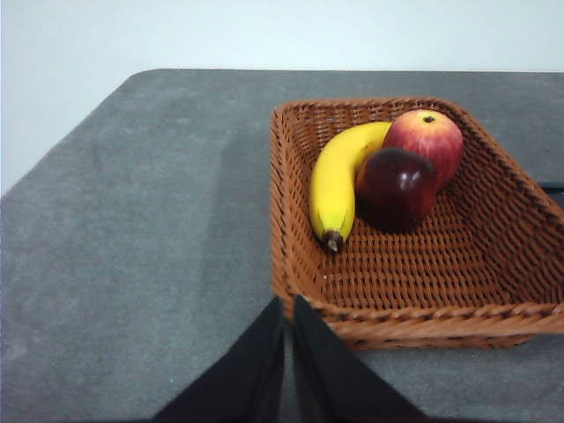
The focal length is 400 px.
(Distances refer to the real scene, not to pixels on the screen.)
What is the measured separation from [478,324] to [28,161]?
897 mm

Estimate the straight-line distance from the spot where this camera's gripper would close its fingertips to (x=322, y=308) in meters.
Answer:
0.085

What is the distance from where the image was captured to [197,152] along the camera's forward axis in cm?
47.1

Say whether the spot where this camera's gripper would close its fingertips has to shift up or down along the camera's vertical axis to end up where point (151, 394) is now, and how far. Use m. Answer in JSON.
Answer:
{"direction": "down", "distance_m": 0.075}

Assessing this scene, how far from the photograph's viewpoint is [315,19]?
656 millimetres

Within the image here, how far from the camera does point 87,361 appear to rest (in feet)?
0.815

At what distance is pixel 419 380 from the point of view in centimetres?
23.7

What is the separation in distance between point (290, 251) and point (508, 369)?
150 millimetres

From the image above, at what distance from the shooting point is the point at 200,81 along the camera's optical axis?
0.672 metres

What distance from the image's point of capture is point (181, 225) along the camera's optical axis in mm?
360

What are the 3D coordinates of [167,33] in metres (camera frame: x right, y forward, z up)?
(-0.203, 0.675, 0.299)

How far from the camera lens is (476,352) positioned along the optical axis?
253mm

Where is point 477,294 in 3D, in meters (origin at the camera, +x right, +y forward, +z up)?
(0.131, 0.279, -0.058)

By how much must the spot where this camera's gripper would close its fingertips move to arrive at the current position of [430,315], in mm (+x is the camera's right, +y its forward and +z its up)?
(70, 78, -23)

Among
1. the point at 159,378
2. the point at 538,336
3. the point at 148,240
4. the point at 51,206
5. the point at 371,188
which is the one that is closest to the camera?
the point at 159,378

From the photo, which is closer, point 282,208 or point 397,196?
point 282,208

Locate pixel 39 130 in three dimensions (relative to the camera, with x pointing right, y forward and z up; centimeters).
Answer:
(-48.5, 78.3, 15.8)

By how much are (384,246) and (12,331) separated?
0.271m

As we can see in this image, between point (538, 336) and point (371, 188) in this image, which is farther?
point (371, 188)

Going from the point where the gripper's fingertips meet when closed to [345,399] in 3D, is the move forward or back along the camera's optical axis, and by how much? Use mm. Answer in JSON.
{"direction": "back", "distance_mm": 52}

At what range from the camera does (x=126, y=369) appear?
244mm

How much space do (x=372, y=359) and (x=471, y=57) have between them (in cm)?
62.2

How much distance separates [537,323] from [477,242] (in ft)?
0.417

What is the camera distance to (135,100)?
1.979 feet

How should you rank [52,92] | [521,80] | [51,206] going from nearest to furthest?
[51,206] → [521,80] → [52,92]

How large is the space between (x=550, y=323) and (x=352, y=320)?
0.320 feet

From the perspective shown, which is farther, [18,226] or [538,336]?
[18,226]
